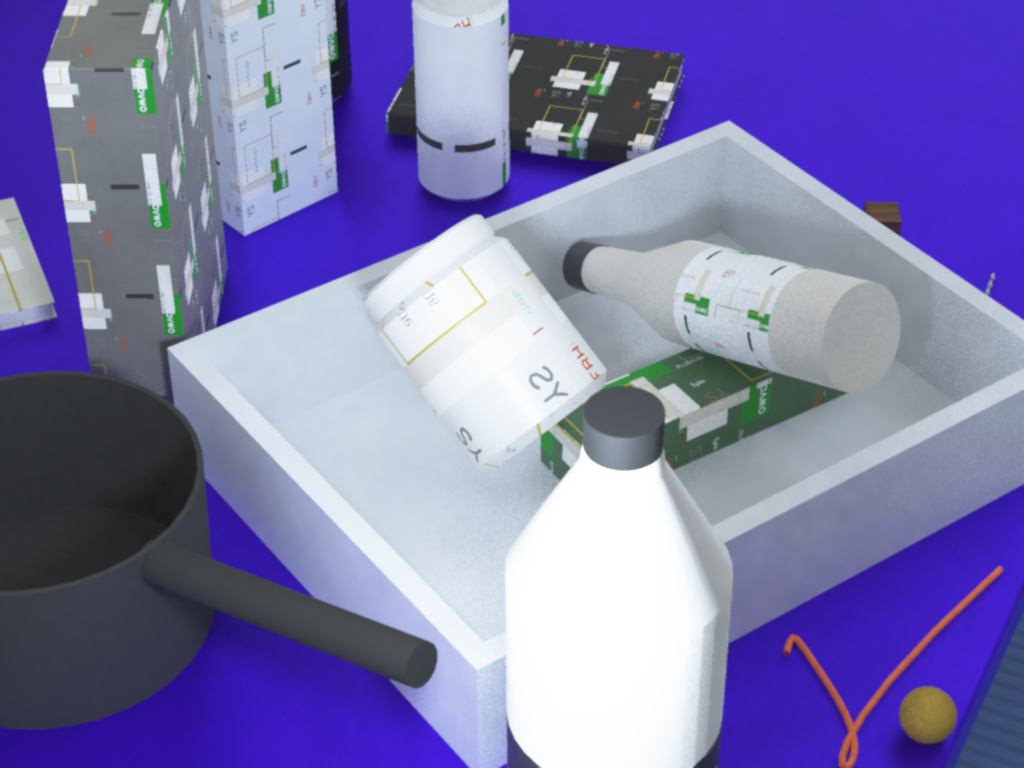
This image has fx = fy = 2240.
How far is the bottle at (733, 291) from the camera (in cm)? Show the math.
True size ≈ 5.8 cm
Edges: (716, 354), (745, 252)
Apparent size = √((745 − 716)² + (354 − 252)²) = 106 px
Depth = focal length × true size ÷ apparent size = 2240 × 5.8 ÷ 106 = 122.6 cm
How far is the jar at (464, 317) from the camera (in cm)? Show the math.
True size ≈ 11.3 cm
Edges: (416, 253), (548, 428)
Apparent size = √((548 − 416)² + (428 − 253)²) = 219 px
Depth = focal length × true size ÷ apparent size = 2240 × 11.3 ÷ 219 = 115.6 cm
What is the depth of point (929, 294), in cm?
128.8
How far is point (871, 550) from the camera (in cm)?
119.4
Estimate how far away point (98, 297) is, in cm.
123.8
